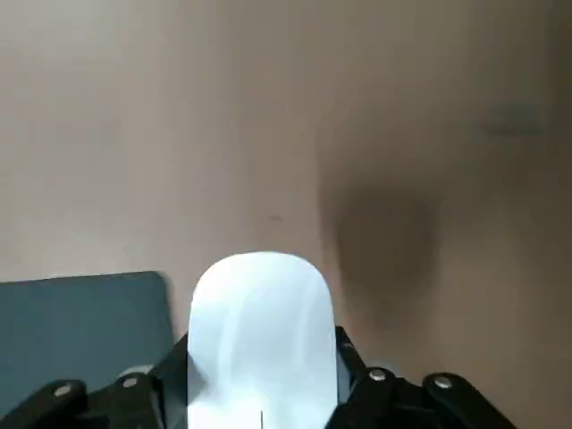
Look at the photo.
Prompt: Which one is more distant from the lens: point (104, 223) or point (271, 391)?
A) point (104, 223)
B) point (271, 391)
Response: A

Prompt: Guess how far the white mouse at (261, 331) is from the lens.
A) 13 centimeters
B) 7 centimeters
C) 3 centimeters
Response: A

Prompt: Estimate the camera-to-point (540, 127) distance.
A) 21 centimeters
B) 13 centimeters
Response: A

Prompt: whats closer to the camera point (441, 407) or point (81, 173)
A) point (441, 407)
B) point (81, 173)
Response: A

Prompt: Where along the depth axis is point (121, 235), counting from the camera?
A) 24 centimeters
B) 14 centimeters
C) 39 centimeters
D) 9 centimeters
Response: A

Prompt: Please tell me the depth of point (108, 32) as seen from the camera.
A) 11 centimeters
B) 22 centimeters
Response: B

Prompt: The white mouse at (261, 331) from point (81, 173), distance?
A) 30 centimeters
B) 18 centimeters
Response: B

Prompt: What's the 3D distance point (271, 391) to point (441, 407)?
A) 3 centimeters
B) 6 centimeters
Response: B

